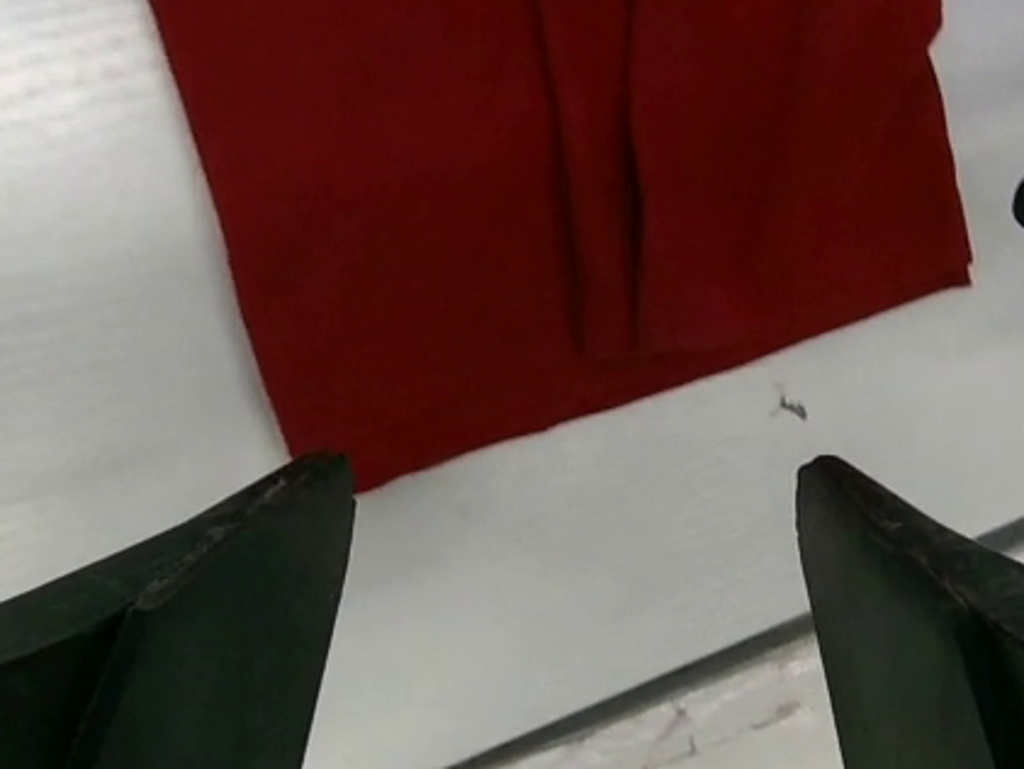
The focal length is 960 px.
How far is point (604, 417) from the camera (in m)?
0.27
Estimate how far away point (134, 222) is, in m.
0.22
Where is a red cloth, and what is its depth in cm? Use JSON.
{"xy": [548, 59], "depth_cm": 23.7}
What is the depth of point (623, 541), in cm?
28.5
